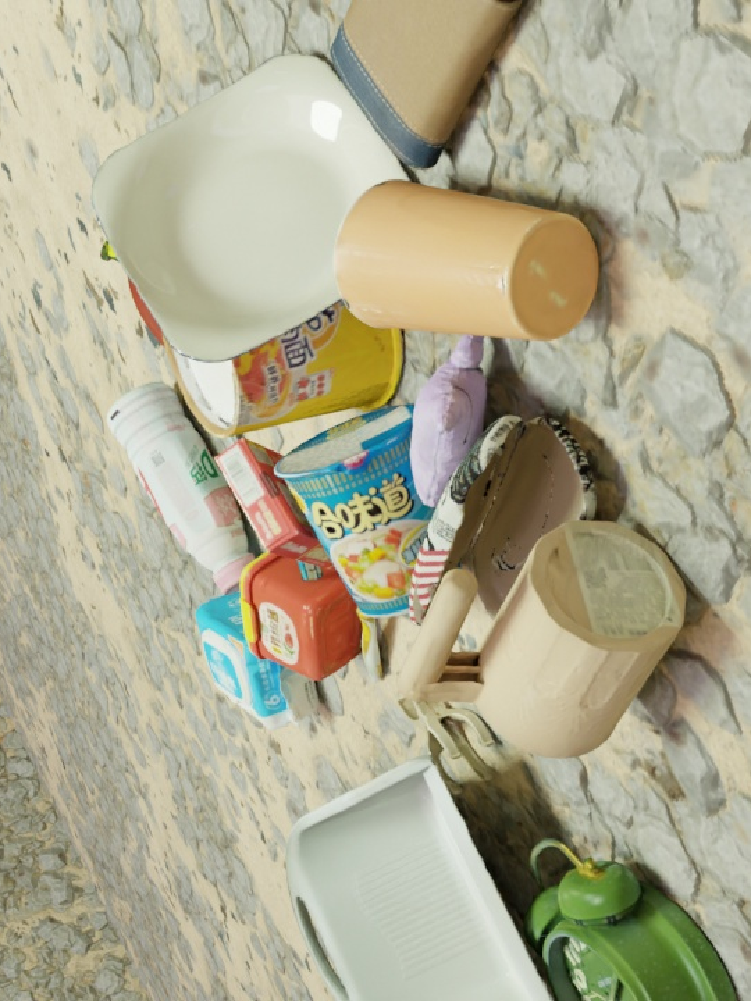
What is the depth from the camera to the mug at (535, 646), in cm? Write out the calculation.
Edge pixels: (608, 521), (504, 745)
True size parallel to the image plane ≈ 12.5 cm
Size in the image = √((608 - 504)² + (745 - 521)²) = 247 px
Focal length ≈ 1280 px
Depth = focal length · true size / size in the image = 1280 · 12.5 / 247 = 64.8 cm
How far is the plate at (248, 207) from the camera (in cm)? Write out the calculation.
Edge pixels: (132, 281), (379, 134)
True size parallel to the image plane ≈ 16.5 cm
Size in the image = √((379 - 132)² + (281 - 134)²) = 287 px
Depth = focal length · true size / size in the image = 1280 · 16.5 / 287 = 73.6 cm
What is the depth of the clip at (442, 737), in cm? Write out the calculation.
Edge pixels: (407, 696), (462, 788)
True size parallel to the image plane ≈ 7.4 cm
Size in the image = √((462 - 407)² + (788 - 696)²) = 107 px
Depth = focal length · true size / size in the image = 1280 · 7.4 / 107 = 88.5 cm
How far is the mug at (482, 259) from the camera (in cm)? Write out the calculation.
Edge pixels: (333, 251), (599, 273)
True size parallel to the image plane ≈ 13.1 cm
Size in the image = √((599 - 333)² + (273 - 251)²) = 267 px
Depth = focal length · true size / size in the image = 1280 · 13.1 / 267 = 62.8 cm
